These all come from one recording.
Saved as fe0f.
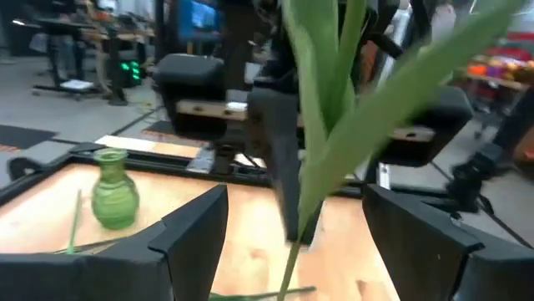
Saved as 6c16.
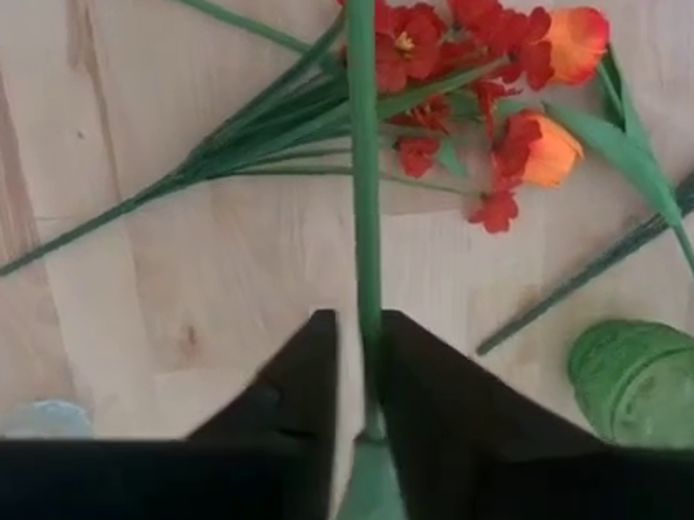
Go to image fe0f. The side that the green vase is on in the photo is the left.
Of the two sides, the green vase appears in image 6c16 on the right.
